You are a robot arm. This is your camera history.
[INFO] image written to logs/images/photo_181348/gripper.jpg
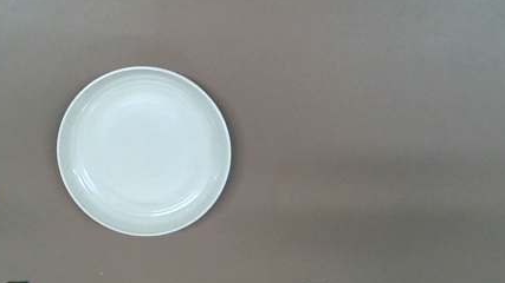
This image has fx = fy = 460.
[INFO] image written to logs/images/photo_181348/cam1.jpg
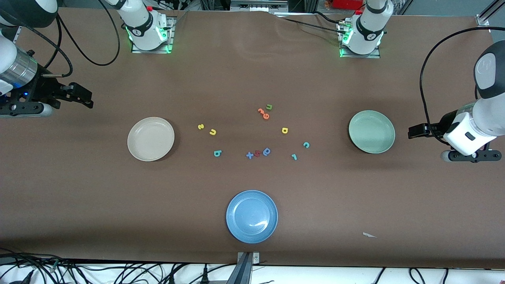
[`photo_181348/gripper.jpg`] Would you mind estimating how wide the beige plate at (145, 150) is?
~19.9 cm
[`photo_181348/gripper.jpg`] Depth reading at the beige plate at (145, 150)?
~54.1 cm
